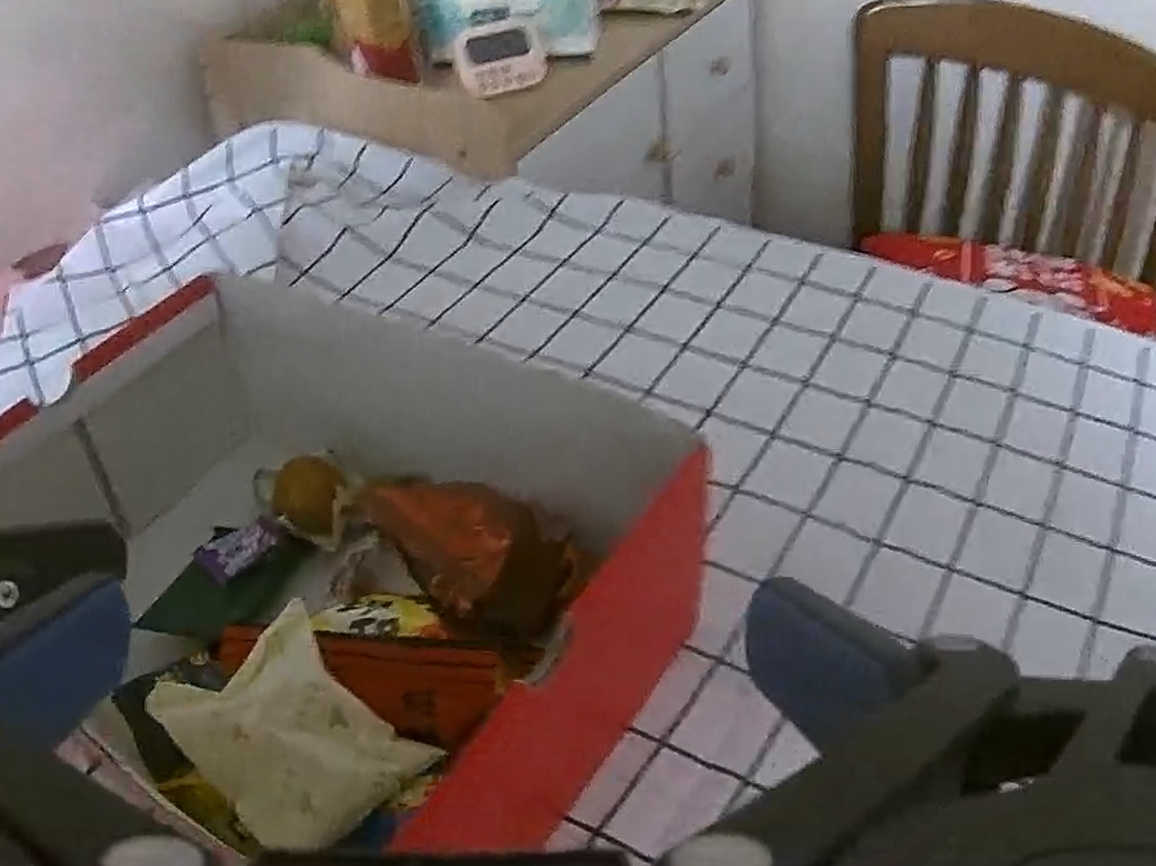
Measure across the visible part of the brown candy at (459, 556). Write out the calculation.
True span: about 5.0 cm
Edge pixels: (427, 595), (508, 497)
Apparent span = sqrt((508 - 427)^2 + (595 - 497)^2) = 127 px
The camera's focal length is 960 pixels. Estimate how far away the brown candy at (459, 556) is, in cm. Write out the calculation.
Depth = focal length * true span / apparent span = 960 * 5.0 / 127 = 37.8 cm
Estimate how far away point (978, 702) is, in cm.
7.3
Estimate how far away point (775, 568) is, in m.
0.413
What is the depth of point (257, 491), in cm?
48.3
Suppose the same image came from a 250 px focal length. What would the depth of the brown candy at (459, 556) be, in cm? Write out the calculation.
Depth = focal length * true span / apparent span = 250 * 5.0 / 127 = 9.8 cm
